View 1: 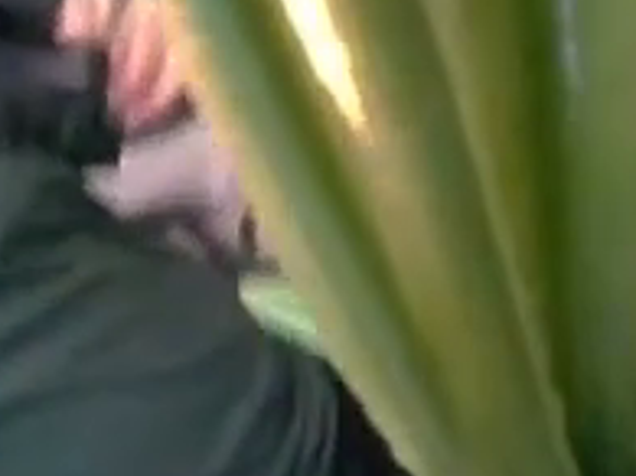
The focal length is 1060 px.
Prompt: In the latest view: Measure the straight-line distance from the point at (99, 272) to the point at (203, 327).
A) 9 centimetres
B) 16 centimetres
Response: A) 9 centimetres

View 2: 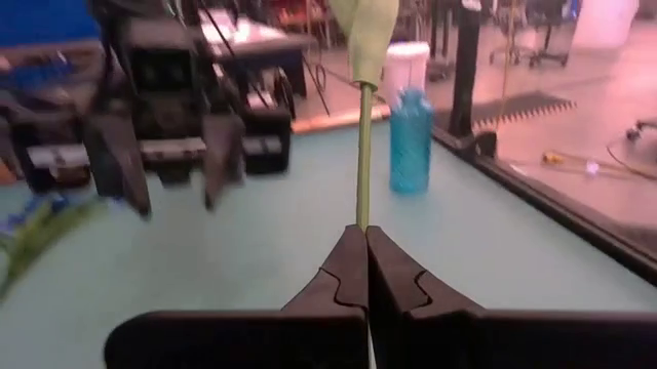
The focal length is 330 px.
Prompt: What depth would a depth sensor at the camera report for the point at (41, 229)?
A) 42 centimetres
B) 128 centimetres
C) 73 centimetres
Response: A) 42 centimetres

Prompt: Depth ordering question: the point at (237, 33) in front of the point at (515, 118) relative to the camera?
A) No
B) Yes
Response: B) Yes

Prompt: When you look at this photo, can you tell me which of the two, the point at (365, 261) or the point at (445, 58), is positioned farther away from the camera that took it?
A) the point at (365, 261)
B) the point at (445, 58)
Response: B) the point at (445, 58)

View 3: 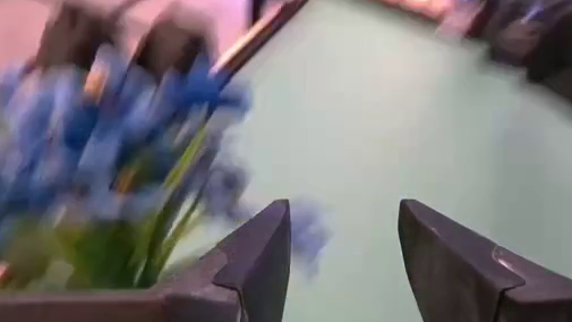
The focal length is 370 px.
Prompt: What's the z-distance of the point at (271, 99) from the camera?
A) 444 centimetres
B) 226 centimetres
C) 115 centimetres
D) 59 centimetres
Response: D) 59 centimetres

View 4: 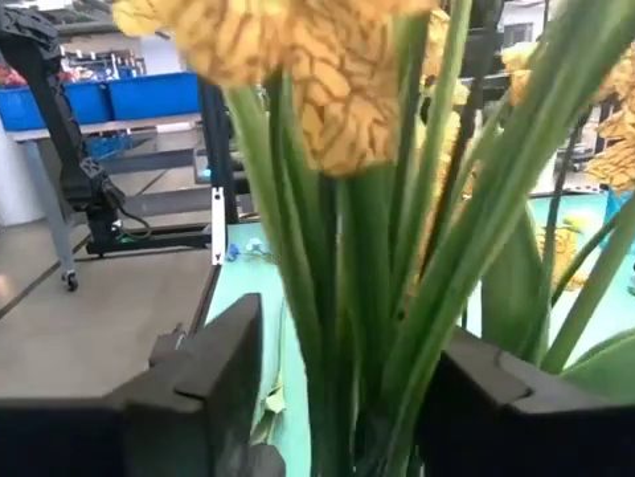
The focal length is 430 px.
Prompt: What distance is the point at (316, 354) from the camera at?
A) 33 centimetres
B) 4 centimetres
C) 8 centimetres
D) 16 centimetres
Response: C) 8 centimetres

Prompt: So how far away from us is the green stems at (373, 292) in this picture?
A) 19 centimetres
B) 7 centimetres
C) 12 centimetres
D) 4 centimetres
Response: B) 7 centimetres

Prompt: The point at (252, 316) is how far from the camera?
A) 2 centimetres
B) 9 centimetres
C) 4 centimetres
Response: B) 9 centimetres

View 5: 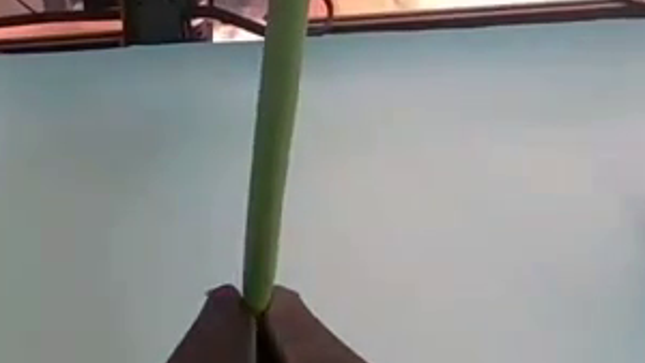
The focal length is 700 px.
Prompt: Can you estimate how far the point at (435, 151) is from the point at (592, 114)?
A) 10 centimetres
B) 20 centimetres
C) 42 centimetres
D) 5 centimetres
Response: A) 10 centimetres

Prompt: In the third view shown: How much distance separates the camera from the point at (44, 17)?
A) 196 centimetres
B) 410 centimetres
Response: A) 196 centimetres

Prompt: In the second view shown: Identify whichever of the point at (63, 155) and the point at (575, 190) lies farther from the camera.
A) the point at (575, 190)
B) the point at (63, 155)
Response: A) the point at (575, 190)

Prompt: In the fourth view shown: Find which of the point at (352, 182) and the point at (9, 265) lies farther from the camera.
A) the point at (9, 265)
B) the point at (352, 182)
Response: A) the point at (9, 265)

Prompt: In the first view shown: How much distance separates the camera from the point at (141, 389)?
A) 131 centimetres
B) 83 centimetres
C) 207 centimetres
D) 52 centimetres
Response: B) 83 centimetres

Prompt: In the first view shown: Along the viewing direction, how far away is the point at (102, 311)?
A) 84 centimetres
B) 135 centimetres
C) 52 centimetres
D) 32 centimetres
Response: A) 84 centimetres

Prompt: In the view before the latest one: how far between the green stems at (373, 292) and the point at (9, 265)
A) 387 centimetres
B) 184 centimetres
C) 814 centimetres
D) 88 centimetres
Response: A) 387 centimetres

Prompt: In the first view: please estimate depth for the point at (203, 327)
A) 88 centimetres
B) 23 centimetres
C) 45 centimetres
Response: A) 88 centimetres

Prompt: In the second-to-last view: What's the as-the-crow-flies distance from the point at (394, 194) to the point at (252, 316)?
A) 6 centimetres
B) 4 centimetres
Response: B) 4 centimetres

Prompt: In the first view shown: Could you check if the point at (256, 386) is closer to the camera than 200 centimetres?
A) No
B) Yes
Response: B) Yes

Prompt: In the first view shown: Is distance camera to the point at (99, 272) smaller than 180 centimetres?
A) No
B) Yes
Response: B) Yes

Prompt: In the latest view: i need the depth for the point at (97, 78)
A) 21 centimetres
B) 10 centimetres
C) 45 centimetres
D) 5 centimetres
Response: C) 45 centimetres

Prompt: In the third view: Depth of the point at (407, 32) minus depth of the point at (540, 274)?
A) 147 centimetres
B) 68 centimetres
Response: B) 68 centimetres

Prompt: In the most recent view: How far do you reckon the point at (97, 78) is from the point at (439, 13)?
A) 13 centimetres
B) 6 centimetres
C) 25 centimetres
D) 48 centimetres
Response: C) 25 centimetres

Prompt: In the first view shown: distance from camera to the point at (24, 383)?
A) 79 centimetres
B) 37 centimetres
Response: A) 79 centimetres

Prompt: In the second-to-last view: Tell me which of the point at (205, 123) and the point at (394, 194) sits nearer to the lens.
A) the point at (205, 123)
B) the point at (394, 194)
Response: B) the point at (394, 194)

